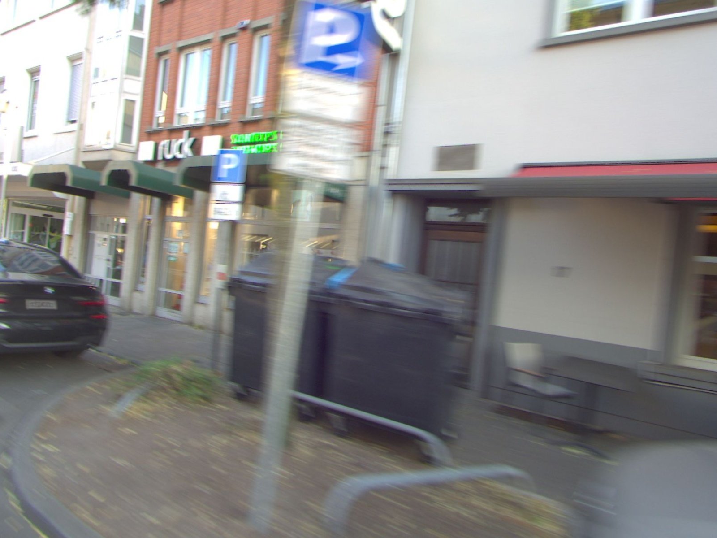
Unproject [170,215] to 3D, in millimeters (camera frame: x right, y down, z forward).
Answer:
(-4162, -1130, 9747)

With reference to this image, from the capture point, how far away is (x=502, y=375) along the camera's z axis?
5.85 meters

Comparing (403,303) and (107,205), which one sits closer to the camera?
(403,303)

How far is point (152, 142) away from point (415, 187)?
689 cm

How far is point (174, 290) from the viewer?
10240 millimetres

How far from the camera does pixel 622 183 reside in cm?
361

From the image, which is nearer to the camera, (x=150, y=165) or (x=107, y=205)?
(x=150, y=165)

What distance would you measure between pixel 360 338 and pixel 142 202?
27.1 feet

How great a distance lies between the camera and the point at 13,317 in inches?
178

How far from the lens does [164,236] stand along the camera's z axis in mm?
9783

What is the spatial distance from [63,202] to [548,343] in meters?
13.1

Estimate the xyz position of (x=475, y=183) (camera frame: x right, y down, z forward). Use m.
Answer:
(1.54, -1.08, 5.87)

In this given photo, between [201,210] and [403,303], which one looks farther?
[201,210]

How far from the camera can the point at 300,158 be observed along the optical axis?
2362 millimetres

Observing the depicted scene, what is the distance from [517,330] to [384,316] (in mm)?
2758

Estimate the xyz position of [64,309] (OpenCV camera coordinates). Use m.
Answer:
(-3.32, 0.44, 4.95)

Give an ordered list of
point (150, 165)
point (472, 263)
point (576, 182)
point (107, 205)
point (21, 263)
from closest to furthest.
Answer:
point (576, 182)
point (21, 263)
point (472, 263)
point (150, 165)
point (107, 205)

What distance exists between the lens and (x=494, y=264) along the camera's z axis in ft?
19.5

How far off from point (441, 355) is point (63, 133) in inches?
514

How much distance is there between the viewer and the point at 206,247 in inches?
360

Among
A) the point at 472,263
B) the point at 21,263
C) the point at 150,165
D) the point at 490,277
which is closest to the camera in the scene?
the point at 21,263

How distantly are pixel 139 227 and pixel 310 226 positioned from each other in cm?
482

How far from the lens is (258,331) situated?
454 centimetres
